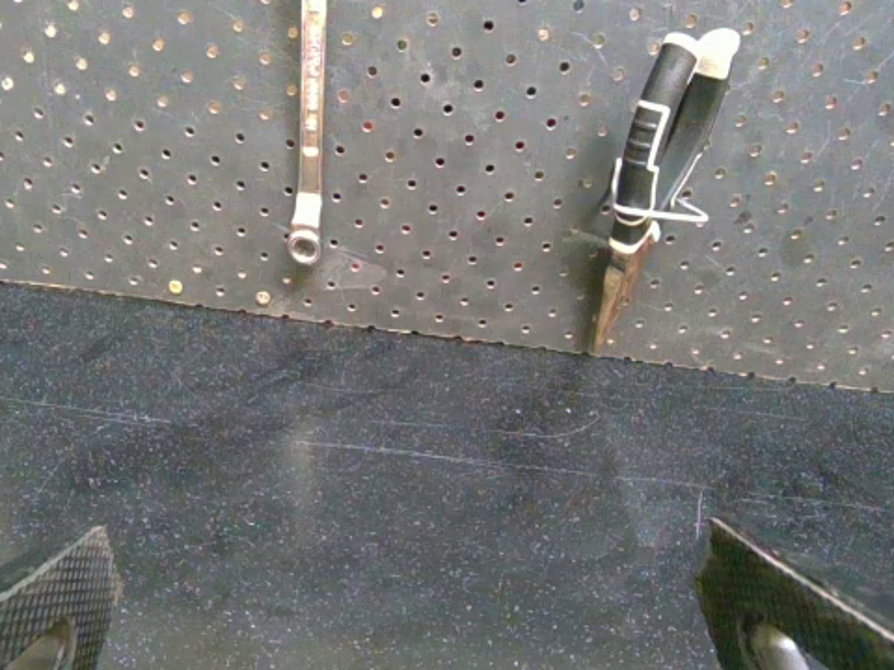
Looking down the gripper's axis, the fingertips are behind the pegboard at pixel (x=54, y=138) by 24.4 centimetres.
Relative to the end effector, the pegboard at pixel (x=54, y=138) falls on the left.
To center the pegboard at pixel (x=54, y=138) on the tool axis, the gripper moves 19.2 centimetres left and 2.7 centimetres up.
